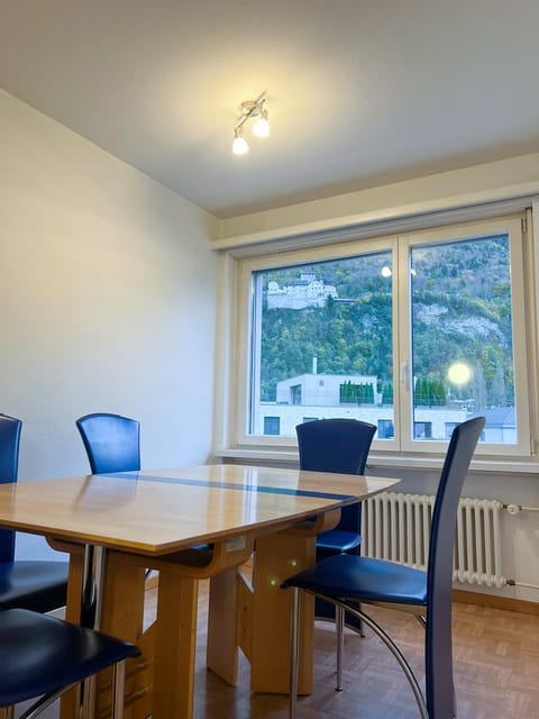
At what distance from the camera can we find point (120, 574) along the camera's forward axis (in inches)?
47.4

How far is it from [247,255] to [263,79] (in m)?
1.69

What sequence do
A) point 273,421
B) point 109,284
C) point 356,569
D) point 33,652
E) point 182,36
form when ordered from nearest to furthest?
point 33,652 < point 356,569 < point 182,36 < point 109,284 < point 273,421

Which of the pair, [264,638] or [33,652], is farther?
[264,638]

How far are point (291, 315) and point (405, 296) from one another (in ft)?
2.97

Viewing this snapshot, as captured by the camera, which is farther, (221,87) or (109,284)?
(109,284)

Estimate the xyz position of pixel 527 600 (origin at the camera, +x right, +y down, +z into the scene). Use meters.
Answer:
(1.37, 1.28, 2.64)

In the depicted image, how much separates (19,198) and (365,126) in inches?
69.6

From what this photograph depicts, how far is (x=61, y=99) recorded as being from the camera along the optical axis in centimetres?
241

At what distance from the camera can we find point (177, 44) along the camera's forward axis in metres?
2.03

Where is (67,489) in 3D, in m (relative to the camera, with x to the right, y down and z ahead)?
(-0.59, 0.38, 1.46)

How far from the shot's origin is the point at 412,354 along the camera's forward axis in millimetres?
3180

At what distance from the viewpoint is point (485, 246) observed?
10.1ft

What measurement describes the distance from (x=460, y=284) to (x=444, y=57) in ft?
4.53

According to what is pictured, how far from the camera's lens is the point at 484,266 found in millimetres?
3051

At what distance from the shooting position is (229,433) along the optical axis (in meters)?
3.77

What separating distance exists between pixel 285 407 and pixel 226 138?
186cm

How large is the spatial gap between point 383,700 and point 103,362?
2070mm

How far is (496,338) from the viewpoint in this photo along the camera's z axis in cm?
296

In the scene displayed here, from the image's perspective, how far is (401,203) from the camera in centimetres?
319

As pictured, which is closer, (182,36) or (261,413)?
(182,36)

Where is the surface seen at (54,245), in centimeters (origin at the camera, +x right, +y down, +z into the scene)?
(-110, -58, 254)

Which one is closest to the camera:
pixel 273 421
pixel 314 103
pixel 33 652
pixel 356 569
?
pixel 33 652
